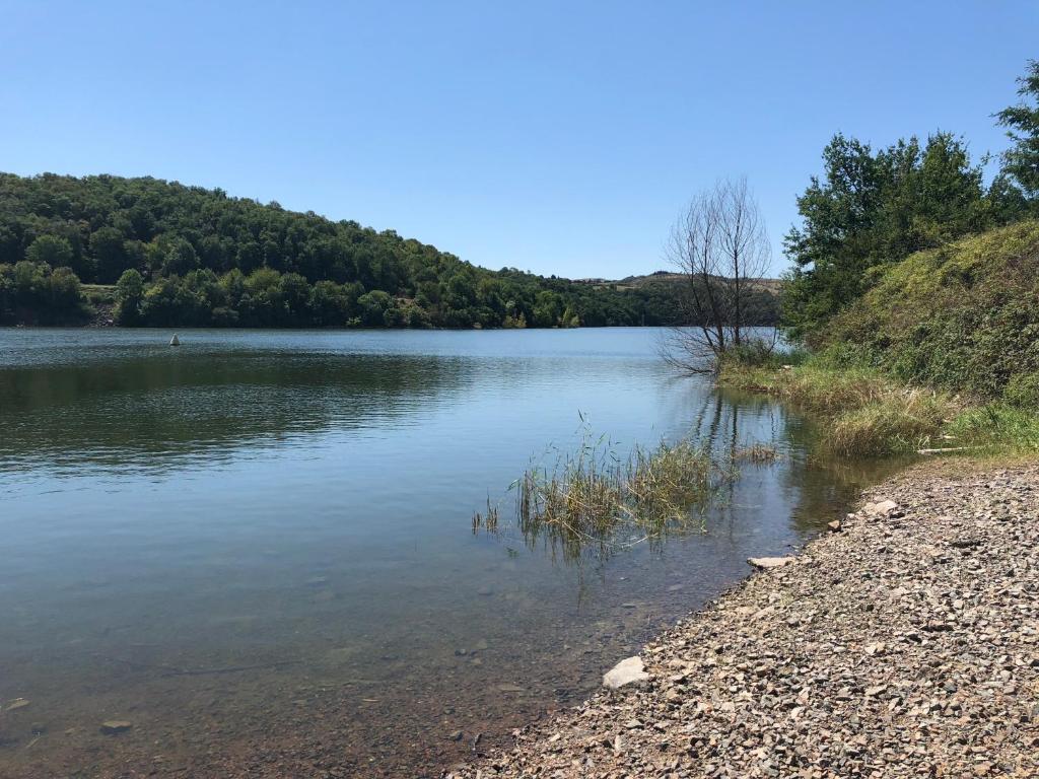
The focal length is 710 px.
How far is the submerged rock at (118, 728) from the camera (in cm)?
668.4
